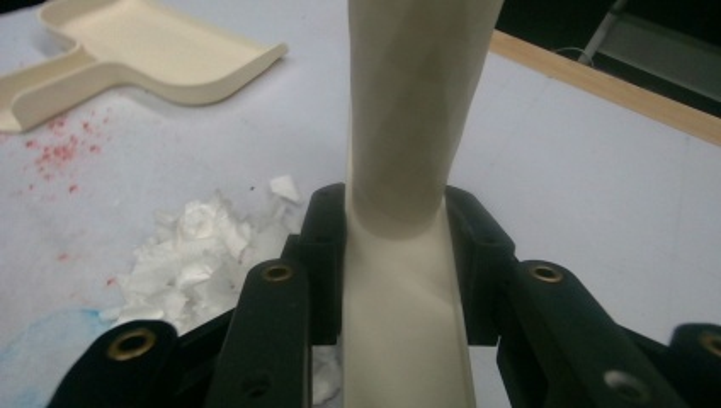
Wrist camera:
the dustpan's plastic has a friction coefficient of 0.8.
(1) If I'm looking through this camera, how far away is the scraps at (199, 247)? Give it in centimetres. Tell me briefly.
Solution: Approximately 15.6 cm.
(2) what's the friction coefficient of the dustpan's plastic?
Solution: it's 0.8
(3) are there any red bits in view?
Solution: yes, at the left
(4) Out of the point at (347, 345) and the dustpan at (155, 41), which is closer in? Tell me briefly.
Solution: The point at (347, 345), by the look of it.
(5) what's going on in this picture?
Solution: a black gripper is holding a cream-colored plastic object over a white surface, with a cream dustpan, a pile of torn white scraps and some small red bits nearby.
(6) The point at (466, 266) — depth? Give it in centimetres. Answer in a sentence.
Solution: The camera is 8.2 cm from the point at (466, 266).
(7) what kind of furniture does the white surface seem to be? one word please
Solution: table
